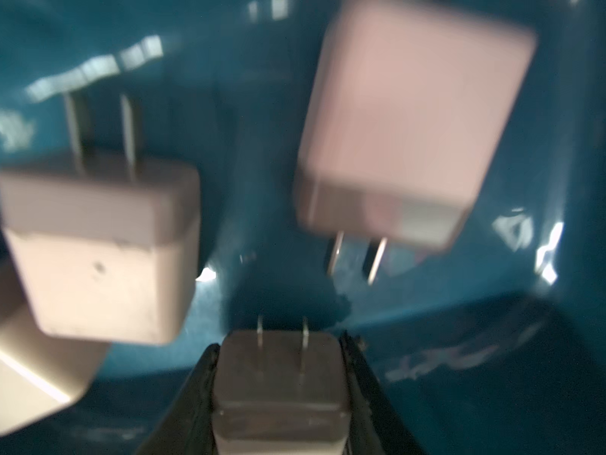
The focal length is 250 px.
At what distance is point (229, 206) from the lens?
3.38 inches

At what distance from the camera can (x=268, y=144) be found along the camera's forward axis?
8.0 cm

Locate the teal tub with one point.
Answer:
[587,118]

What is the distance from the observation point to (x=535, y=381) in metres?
0.105

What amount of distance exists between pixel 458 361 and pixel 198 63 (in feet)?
0.464

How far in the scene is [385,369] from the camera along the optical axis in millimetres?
116

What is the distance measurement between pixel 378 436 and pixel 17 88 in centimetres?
13.1

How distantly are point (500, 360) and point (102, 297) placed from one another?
143 mm

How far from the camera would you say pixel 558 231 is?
105mm

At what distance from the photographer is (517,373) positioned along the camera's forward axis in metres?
0.108

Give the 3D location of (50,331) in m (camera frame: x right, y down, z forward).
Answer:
(-0.069, 0.027, 0.063)

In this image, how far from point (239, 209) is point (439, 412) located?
0.106 m

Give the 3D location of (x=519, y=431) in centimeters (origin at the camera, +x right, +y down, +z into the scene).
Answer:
(7.4, 6.5, 9.8)

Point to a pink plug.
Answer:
(279, 377)

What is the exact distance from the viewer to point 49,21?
5.8 centimetres

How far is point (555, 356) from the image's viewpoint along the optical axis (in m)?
0.107

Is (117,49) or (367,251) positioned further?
(367,251)
